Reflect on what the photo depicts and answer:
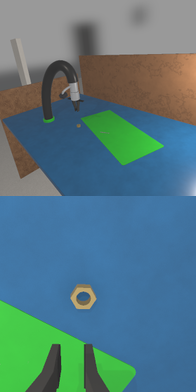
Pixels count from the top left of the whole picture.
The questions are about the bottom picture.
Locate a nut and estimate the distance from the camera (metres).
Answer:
[85,303], 0.273 metres

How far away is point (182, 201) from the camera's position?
0.827 feet

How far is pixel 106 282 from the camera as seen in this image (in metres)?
0.275

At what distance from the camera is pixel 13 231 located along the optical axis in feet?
0.808

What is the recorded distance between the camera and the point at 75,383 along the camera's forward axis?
0.318m

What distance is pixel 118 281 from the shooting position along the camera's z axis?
276 mm
